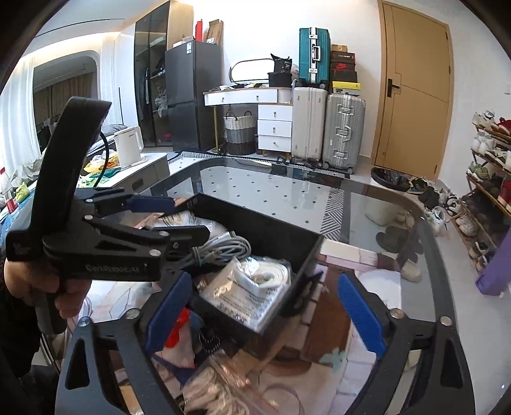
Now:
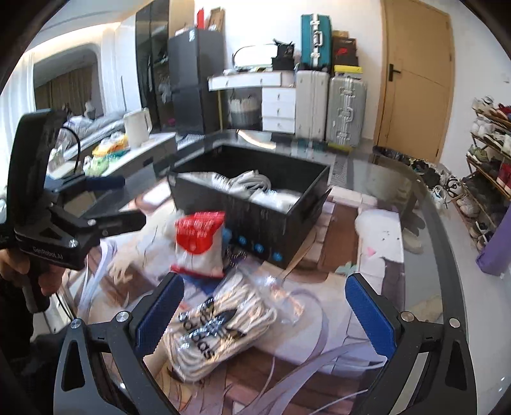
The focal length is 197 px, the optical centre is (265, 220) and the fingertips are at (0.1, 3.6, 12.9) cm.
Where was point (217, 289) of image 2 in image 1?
[188, 384]
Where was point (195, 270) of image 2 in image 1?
[165, 359]
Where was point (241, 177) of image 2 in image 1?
[215, 239]
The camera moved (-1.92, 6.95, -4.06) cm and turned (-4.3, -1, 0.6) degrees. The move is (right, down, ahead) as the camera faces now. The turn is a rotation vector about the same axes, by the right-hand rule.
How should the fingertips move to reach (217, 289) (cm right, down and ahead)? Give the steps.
In image 1: (188, 384)
Lens distortion: too large to triangulate
Depth by eye ≈ 16.5 cm
Right of the camera ≈ -4.3 cm
Down from the camera ≈ 6.1 cm
From the fingertips = (right, down, depth) - fingertips = (-4.3, 6.1, 16.5) - (0.1, 3.6, 12.9) = (-4.4, 2.5, 3.6) cm
If I closed now, would that point be between the fingertips? no
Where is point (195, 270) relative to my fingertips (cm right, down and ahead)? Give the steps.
In image 1: (165, 359)
Lens distortion: too large to triangulate
Depth by eye ≈ 18.0 cm
Right of the camera ≈ -6.8 cm
Down from the camera ≈ 4.9 cm
From the fingertips = (right, down, depth) - fingertips = (-6.8, 4.9, 18.0) - (0.1, 3.6, 12.9) = (-6.9, 1.3, 5.1) cm
If I closed now, would that point be between the fingertips? no
